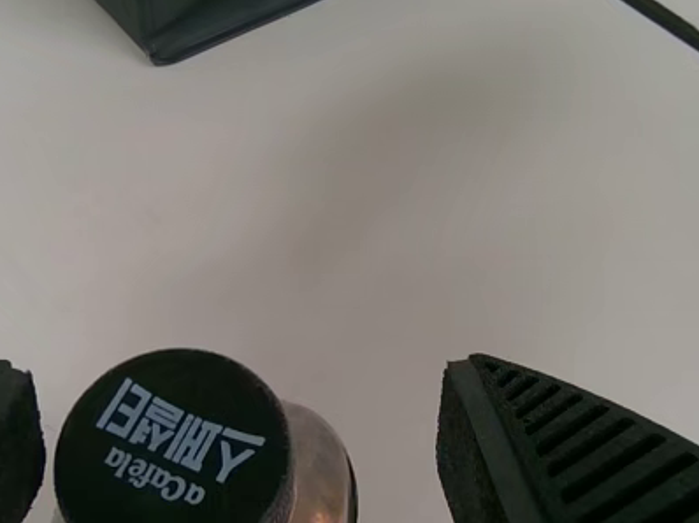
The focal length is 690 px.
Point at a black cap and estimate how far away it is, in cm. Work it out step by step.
Position in the image: (174, 476)
Opposite edges: (55, 472), (292, 472)
Apparent size = 292 - 55 = 237 px
Actual size: about 3.7 cm
Distance from the camera = focal length * actual size / apparent size = 690 * 3.7 / 237 = 10.8 cm
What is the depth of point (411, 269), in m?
0.33
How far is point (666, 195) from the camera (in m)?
0.35
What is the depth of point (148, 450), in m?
0.11
